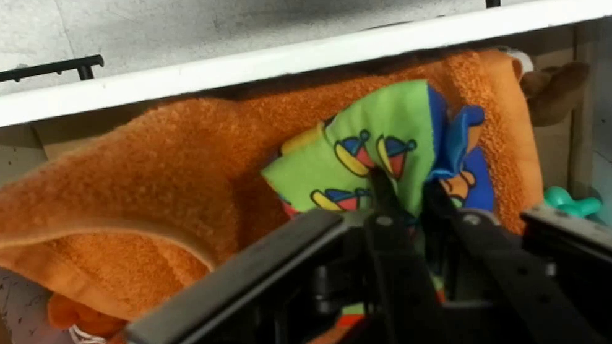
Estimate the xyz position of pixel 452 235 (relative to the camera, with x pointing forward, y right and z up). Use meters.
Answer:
(0.126, 0.041, -0.018)

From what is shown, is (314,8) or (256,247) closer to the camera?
(256,247)

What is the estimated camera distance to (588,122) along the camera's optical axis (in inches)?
9.95

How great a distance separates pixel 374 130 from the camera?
0.17 meters

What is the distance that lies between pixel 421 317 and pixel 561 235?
0.06 metres

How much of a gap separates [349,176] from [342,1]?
2.120 ft

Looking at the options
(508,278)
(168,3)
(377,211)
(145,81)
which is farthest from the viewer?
(168,3)

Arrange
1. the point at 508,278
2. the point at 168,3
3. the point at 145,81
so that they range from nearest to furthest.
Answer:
the point at 508,278, the point at 145,81, the point at 168,3

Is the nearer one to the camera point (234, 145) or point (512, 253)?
point (512, 253)

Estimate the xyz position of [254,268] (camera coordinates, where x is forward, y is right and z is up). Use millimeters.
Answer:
(103, -11, -21)

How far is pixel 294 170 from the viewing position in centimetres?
18.0

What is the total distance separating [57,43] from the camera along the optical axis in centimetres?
76.0

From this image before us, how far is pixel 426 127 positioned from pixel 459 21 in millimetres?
68

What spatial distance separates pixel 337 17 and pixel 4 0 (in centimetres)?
53.0

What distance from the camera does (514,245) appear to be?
4.22 inches

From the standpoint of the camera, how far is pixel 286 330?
0.11 m

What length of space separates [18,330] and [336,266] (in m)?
0.19

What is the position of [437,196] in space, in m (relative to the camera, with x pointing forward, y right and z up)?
(0.145, 0.042, -0.008)

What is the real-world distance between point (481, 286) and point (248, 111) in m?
0.14

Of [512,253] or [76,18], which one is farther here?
[76,18]

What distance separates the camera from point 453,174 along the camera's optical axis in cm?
15.3

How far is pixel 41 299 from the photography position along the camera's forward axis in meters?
0.25

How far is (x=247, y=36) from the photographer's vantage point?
760 mm
